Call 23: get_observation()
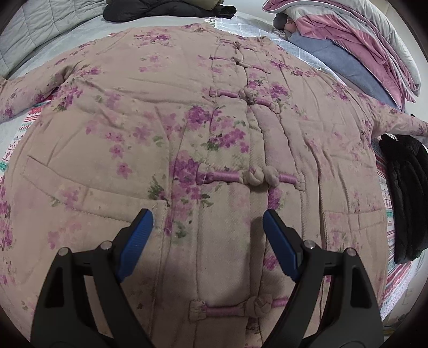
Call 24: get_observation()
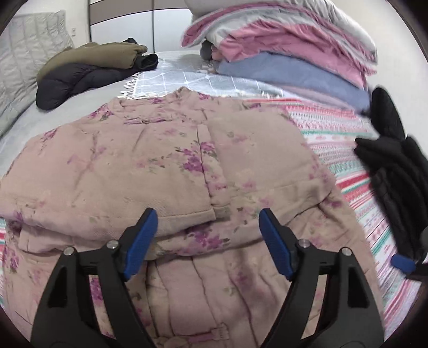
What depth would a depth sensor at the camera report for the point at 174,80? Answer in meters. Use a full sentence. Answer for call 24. The distance from the camera to the point at 174,80 is 0.451 m.
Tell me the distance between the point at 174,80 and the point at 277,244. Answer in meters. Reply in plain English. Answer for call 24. Straight-line distance, the point at 174,80 to the point at 277,244: 0.519 m.
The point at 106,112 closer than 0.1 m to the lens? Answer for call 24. no
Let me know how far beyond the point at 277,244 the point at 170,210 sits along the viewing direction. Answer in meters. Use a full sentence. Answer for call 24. Depth-wise, the point at 170,210 exceeds the point at 277,244 by 0.047 m.
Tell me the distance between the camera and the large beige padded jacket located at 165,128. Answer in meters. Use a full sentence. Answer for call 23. The large beige padded jacket located at 165,128 sits 0.138 m from the camera.
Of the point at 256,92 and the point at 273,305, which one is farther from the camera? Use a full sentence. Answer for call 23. Of the pair the point at 273,305 and the point at 256,92, the one farther out is the point at 256,92.
